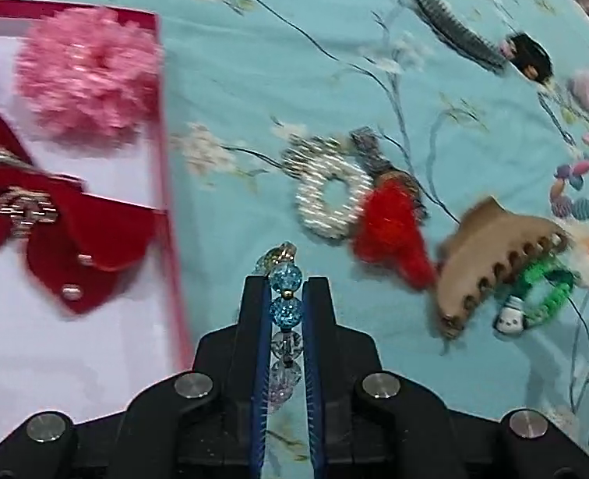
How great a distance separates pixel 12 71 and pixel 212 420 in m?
0.287

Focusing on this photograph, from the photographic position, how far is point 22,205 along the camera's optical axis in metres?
0.211

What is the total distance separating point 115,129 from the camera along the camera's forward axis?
10.00 inches

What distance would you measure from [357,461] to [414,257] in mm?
218

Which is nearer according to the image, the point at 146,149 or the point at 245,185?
the point at 146,149

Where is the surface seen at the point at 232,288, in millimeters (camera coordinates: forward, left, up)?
(258, 33, -27)

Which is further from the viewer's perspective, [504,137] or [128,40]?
[504,137]

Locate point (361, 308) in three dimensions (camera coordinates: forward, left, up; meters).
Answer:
(0.275, -0.038, -0.040)

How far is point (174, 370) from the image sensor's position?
220 millimetres

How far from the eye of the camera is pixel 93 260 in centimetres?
20.7

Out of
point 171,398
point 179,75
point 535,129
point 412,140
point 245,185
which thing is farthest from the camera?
point 535,129

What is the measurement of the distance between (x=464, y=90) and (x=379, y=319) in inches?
9.84

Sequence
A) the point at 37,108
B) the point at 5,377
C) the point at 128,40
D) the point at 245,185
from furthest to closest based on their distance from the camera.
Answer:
the point at 245,185 → the point at 128,40 → the point at 37,108 → the point at 5,377

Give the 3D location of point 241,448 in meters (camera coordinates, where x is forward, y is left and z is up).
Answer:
(0.070, 0.008, -0.033)

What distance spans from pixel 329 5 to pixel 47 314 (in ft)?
1.175

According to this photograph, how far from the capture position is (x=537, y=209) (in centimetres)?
35.3

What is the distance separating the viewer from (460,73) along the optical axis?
418mm

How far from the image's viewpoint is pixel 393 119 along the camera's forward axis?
14.54 inches

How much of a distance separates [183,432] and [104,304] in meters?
0.167

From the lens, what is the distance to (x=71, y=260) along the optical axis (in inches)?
8.43

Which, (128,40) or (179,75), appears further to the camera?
(179,75)

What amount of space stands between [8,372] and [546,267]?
32.9 centimetres

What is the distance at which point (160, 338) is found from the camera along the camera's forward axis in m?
0.225
